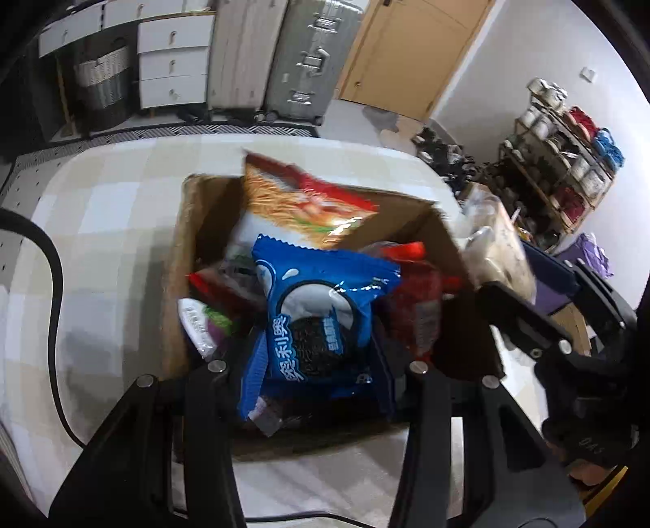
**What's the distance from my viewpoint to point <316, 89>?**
Roughly 3 ft from the viewpoint.

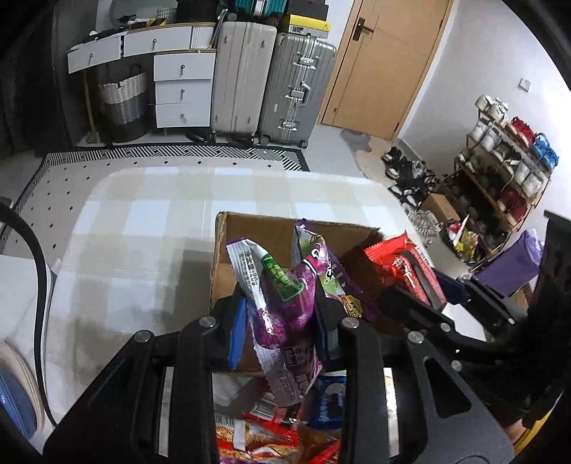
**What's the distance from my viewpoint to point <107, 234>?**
Roughly 1 ft from the viewpoint.

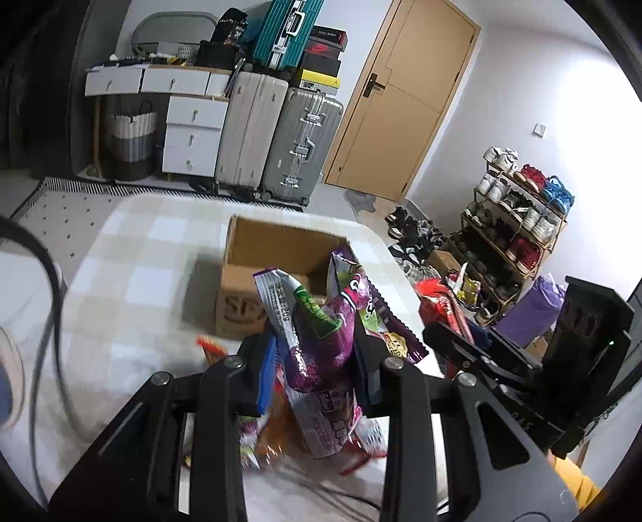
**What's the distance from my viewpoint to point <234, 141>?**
Roughly 4 ft from the viewpoint.

